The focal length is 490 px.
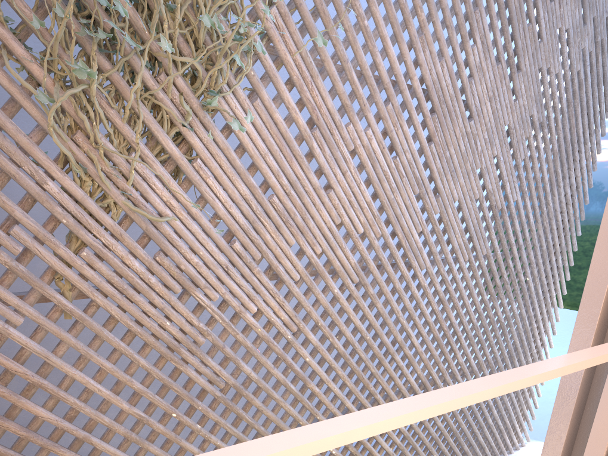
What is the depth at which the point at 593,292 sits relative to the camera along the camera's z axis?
466 mm

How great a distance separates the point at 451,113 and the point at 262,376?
2.07 m

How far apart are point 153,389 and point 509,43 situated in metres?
2.77

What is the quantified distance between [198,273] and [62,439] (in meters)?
1.83

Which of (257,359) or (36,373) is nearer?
(36,373)

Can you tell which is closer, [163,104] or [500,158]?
[163,104]

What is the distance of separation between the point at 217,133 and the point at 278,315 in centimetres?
69

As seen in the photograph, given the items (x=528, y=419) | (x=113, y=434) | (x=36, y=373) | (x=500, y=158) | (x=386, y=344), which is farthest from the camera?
(x=528, y=419)

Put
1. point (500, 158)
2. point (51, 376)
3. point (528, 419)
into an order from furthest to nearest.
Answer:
point (528, 419)
point (500, 158)
point (51, 376)

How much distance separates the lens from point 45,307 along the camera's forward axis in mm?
2777

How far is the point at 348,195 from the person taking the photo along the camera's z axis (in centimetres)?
231

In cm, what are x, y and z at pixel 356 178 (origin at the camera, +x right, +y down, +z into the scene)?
(22, -19, 233)

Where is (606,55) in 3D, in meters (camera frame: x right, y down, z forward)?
(1.96, -1.03, 3.84)

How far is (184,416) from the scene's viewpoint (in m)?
1.77

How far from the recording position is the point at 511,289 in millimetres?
3585

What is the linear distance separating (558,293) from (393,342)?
2017 millimetres

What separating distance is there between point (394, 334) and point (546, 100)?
1.74m

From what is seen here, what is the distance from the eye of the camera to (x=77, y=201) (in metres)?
1.61

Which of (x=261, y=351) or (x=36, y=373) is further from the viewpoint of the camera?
(x=261, y=351)

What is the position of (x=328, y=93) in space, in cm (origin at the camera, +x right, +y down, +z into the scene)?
(9, -47, 219)

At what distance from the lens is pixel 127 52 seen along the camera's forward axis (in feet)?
5.45

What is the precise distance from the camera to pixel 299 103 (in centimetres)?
218

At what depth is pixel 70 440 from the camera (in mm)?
2813
